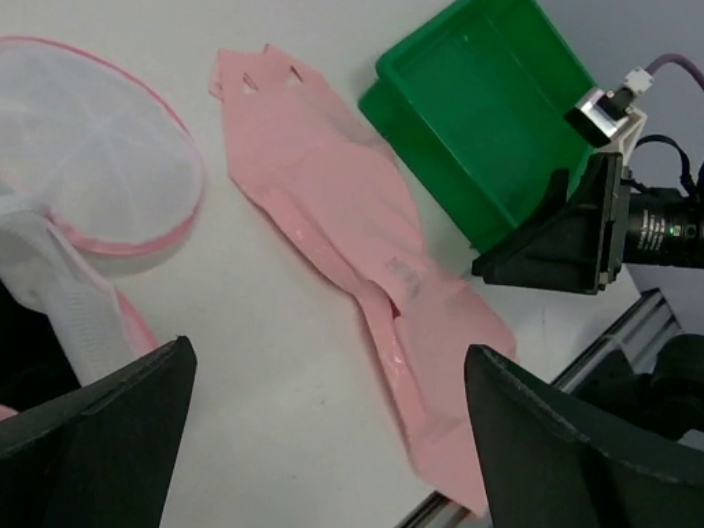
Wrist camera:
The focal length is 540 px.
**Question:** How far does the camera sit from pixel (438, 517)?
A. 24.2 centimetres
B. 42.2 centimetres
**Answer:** B

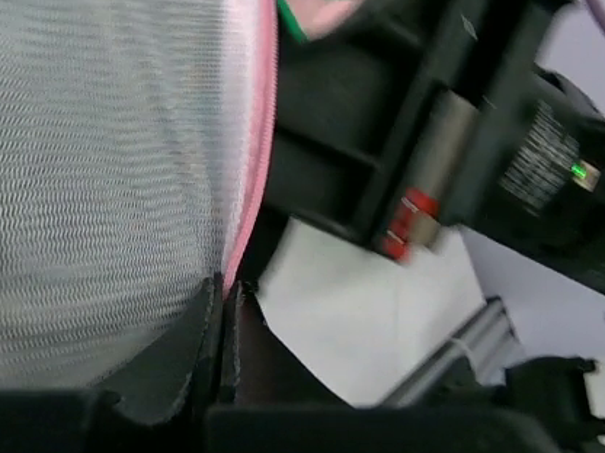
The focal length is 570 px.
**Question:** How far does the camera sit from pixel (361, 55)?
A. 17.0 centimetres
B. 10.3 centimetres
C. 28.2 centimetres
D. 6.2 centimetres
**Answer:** A

